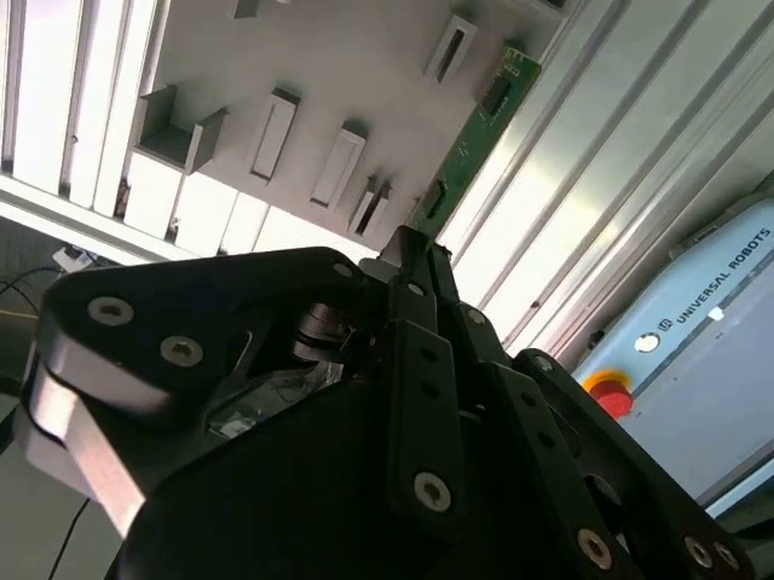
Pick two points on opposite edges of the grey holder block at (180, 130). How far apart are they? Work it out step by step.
Real size ≈ 4.9 cm
Endpoints: (136, 110), (215, 146)
Size in the image = √((215 − 136)² + (146 − 110)²) = 87 px
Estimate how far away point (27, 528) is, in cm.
143.0
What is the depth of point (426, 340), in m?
0.100
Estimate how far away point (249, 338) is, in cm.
9.9
